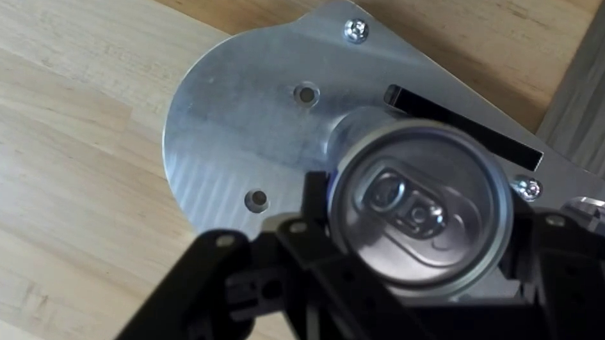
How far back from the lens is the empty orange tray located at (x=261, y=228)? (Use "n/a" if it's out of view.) n/a
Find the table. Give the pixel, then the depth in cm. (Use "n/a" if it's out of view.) (x=61, y=113), 30.7 cm
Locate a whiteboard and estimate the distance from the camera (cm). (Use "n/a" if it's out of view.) n/a
